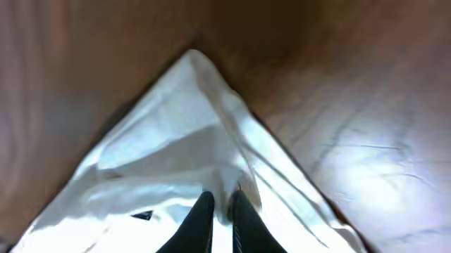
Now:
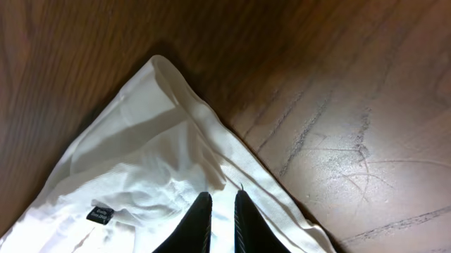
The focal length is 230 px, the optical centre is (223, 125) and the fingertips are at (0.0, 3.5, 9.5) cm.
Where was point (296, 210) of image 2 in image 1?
[326, 208]
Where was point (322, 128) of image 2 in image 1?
[360, 123]
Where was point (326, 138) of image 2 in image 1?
[365, 135]
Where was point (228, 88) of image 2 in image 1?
[260, 80]
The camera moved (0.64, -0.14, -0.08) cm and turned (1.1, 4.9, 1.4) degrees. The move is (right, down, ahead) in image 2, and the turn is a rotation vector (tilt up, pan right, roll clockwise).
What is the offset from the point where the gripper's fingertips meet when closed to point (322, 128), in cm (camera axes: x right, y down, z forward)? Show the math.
Same point in image 1: (360, 123)
Lens distortion: small
With the camera's turn undone = (360, 123) rotated by (-1.1, -4.9, -1.4) degrees = (335, 124)
Shift in x = 335 − 322 = 13 px
Pixels from centre = 335 − 223 = 112 px
Depth = (focal length × move right − pixels from centre × move ahead) ÷ shift = (230 × 0.64 − 112 × (-0.08)) ÷ 13 = (147.2 − (-8.96)) ÷ 13 = 156.16 ÷ 13 = 12.0 cm
Right of the camera = (x − centre x) × depth ÷ focal length = (322 − 223) × 12.0 ÷ 230 = 5.2 cm
Down from the camera = (y − centre y) × depth ÷ focal length = (128 − 125) × 12.0 ÷ 230 = 0.2 cm
From the fingertips = (right, down, depth) − fingertips = (5.2, 0.2, 12.0) − (0.0, 3.5, 9.5) = (5.2, -3.3, 2.5) cm
Between the fingers? no
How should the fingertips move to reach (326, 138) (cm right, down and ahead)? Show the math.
Same point in image 1: (365, 135)
Lens distortion: small
With the camera's turn undone = (365, 135) rotated by (-1.1, -4.9, -1.4) degrees = (339, 136)
Shift in x = 339 − 326 = 13 px
Pixels from centre = 339 − 223 = 116 px
Depth = (focal length × move right − pixels from centre × move ahead) ÷ shift = (230 × 0.64 − 116 × (-0.08)) ÷ 13 = (147.2 − (-9.28)) ÷ 13 = 156.48 ÷ 13 = 12.0 cm
Right of the camera = (x − centre x) × depth ÷ focal length = (326 − 223) × 12.0 ÷ 230 = 5.4 cm
Down from the camera = (y − centre y) × depth ÷ focal length = (138 − 125) × 12.0 ÷ 230 = 0.7 cm
From the fingertips = (right, down, depth) − fingertips = (5.4, 0.7, 12.0) − (0.0, 3.5, 9.5) = (5.4, -2.8, 2.5) cm
Between the fingers? no
